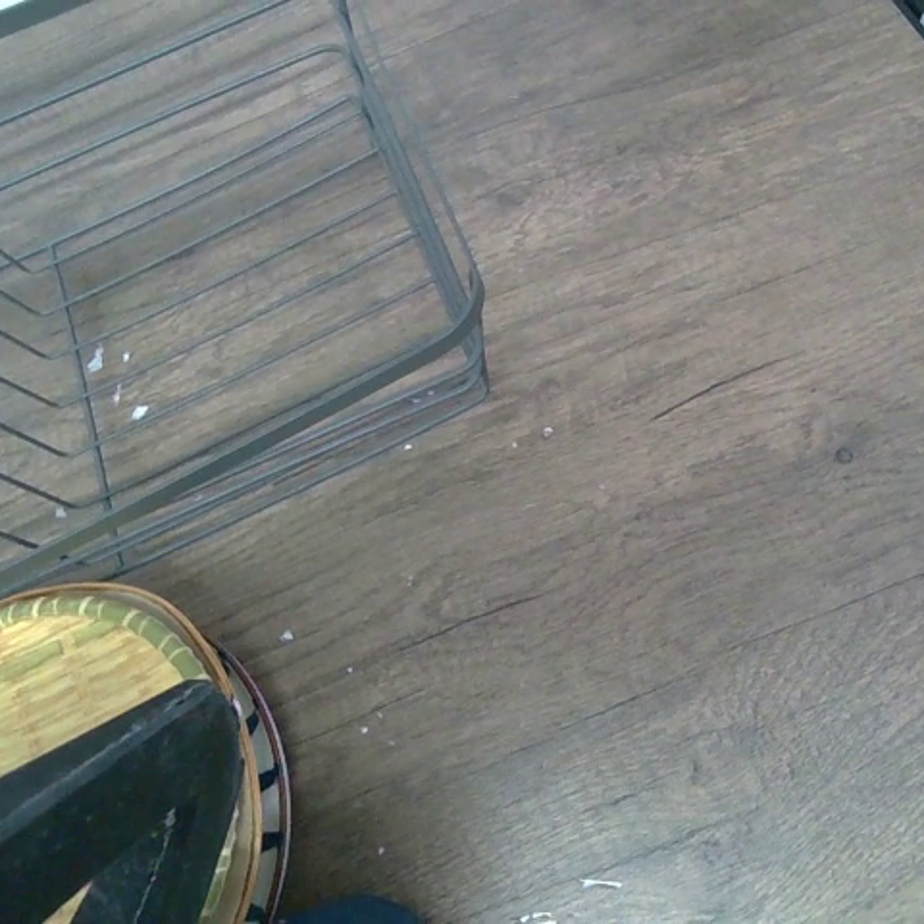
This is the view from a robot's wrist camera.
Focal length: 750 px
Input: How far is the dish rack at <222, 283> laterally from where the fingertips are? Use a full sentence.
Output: The sideways correction needed to align the end effector with the dish rack is 20.3 centimetres to the left.
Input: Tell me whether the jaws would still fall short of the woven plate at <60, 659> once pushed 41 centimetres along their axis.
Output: nope
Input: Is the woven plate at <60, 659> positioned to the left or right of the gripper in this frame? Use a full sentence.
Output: To center on the woven plate at <60, 659>, the arm must translate left.
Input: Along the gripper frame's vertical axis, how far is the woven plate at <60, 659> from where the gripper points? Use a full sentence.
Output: The up/down offset of the woven plate at <60, 659> from the tool axis, in the gripper frame, is 14.0 centimetres down.
